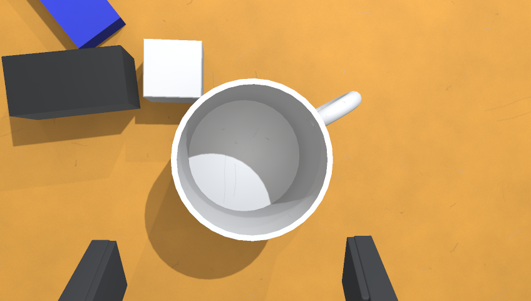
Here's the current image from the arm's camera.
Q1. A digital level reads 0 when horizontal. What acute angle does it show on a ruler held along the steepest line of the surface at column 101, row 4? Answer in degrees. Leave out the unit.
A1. 0

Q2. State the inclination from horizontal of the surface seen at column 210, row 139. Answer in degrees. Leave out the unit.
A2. 0

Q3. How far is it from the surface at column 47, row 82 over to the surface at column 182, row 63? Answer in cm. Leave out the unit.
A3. 8.3

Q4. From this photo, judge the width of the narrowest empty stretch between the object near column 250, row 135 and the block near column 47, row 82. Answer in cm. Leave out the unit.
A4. 3.9

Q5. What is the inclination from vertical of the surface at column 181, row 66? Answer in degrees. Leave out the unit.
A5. 90

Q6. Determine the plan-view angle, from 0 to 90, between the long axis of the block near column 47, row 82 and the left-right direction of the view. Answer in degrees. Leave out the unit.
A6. 7

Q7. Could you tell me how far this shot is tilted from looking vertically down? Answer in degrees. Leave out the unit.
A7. 6

